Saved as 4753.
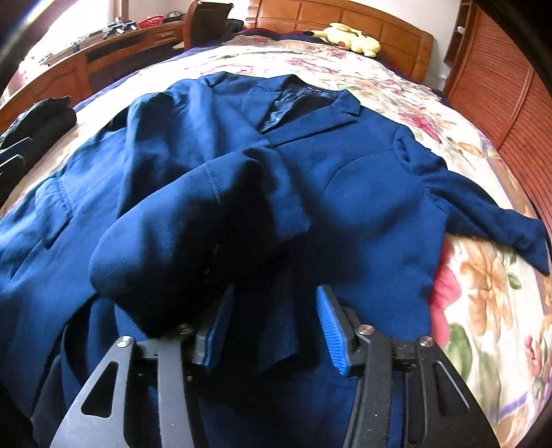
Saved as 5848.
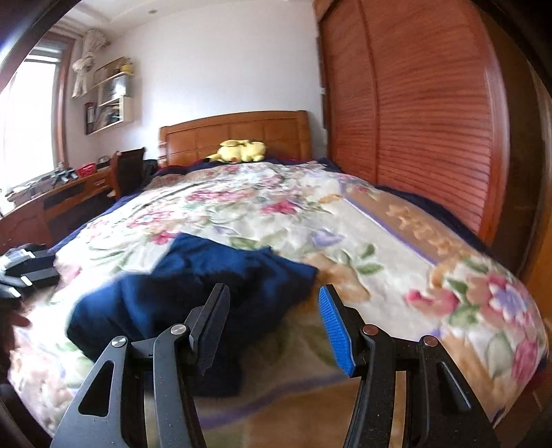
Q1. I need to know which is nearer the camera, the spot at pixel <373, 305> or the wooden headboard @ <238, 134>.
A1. The nearer one is the spot at pixel <373, 305>.

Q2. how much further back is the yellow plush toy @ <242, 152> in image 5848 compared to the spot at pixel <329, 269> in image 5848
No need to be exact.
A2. The yellow plush toy @ <242, 152> in image 5848 is farther by 1170 mm.

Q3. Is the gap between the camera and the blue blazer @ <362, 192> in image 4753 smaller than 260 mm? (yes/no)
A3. yes

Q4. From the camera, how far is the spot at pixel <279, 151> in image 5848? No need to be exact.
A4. That's 1761 mm.

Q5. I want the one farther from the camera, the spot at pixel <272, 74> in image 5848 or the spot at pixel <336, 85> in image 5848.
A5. The spot at pixel <272, 74> in image 5848.

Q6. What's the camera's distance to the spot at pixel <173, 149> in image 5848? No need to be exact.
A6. Approximately 1696 mm.

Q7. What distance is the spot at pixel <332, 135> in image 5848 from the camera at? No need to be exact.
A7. It's about 1443 mm away.

